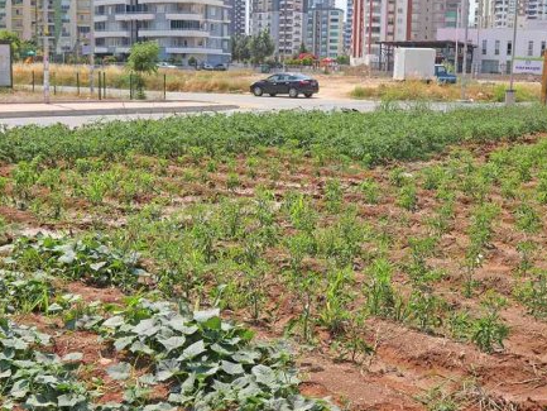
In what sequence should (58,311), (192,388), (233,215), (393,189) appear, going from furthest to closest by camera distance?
(393,189)
(233,215)
(58,311)
(192,388)

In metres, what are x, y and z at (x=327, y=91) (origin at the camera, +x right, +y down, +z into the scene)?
(3.61, -7.51, 58.13)

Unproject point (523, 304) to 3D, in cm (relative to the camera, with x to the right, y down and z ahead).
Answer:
(207, 82, 722)

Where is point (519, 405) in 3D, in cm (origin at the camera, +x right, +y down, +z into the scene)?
(147, 119, 519)

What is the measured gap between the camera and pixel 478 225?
950 cm

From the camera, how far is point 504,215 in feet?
35.8

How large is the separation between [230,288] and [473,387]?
220 centimetres

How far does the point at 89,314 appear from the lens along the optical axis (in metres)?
6.22

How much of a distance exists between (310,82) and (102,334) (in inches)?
1803

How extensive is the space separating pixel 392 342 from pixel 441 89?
48668 millimetres

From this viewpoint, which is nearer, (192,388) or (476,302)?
(192,388)

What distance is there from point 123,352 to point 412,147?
11805 millimetres

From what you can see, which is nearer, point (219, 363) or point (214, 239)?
point (219, 363)

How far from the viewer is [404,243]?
29.6 ft

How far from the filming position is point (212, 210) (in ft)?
32.9

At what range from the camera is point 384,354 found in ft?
19.9

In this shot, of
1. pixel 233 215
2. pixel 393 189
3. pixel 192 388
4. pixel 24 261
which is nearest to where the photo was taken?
pixel 192 388

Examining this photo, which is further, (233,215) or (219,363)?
(233,215)

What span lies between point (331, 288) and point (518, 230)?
397 centimetres

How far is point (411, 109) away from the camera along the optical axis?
2850cm

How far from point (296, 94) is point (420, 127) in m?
32.4

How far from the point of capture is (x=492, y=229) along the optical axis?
9713 millimetres

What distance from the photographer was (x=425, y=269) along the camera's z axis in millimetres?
7663
